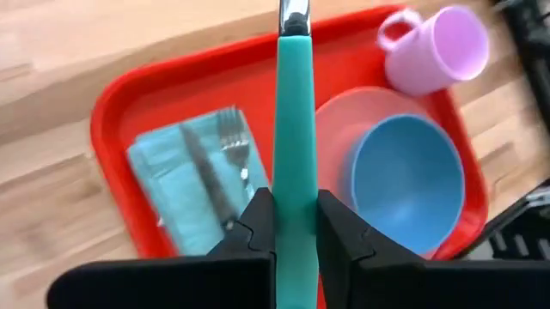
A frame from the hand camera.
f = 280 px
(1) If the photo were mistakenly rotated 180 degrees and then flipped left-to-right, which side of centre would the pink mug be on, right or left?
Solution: right
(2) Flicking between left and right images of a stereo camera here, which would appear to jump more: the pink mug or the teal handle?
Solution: the teal handle
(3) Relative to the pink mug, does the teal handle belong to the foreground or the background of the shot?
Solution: the foreground
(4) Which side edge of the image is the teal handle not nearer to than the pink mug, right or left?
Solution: right
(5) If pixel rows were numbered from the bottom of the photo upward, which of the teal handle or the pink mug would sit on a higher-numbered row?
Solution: the pink mug
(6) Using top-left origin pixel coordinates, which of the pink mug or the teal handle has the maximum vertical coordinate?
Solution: the teal handle
